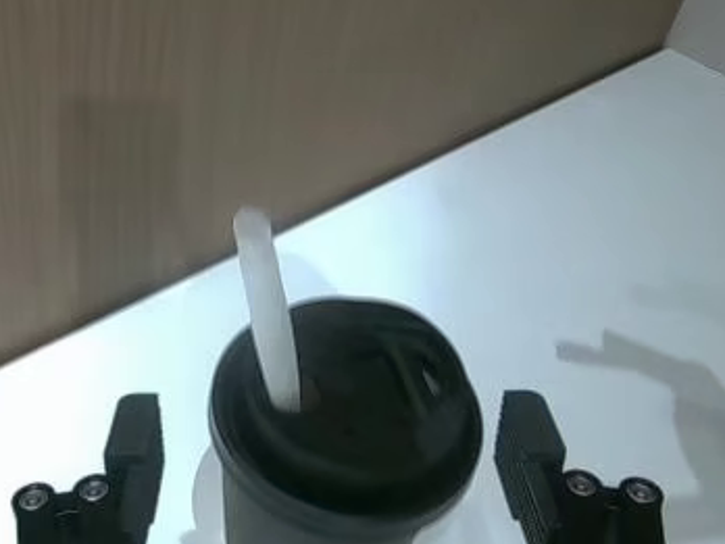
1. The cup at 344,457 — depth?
The cup at 344,457 sits about 0.249 m away.
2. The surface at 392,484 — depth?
The surface at 392,484 sits about 0.245 m away.
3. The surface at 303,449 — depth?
The surface at 303,449 sits about 0.247 m away.
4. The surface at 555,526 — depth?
The surface at 555,526 sits about 0.154 m away.
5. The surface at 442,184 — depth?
The surface at 442,184 sits about 0.555 m away.
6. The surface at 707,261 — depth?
The surface at 707,261 sits about 0.550 m away.
